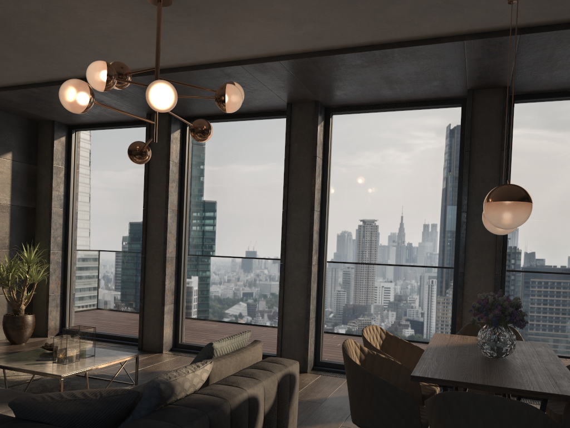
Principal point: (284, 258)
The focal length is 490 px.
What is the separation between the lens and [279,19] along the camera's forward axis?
3634 millimetres

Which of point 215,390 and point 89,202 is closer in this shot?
point 215,390

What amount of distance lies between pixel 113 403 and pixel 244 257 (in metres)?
3.95

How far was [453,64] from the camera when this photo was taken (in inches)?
167

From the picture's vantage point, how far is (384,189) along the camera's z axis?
5.44m

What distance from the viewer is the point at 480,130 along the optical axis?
4.82 m

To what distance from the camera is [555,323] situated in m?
4.83

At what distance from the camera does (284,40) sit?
4.00 metres

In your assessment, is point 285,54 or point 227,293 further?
point 227,293

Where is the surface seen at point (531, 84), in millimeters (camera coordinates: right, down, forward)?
(2320, -1644, 4631)

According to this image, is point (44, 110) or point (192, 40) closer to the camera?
point (192, 40)

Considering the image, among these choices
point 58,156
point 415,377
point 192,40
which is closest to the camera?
point 415,377

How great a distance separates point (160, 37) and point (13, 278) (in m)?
4.41

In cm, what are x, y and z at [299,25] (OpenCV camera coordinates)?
(11, -177, 373)

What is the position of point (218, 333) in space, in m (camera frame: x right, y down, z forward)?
(-0.84, 0.94, 6.20)

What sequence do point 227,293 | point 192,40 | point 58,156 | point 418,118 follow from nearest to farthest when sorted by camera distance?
point 192,40, point 418,118, point 227,293, point 58,156

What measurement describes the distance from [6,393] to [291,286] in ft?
10.2

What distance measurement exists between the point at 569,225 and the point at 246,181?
3.54 meters

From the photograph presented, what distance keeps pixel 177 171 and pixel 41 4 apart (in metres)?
2.84

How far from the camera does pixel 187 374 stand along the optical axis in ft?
8.19

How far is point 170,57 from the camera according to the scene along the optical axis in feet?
14.7

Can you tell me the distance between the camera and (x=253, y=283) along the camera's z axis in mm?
6023

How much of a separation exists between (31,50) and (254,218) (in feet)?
9.33
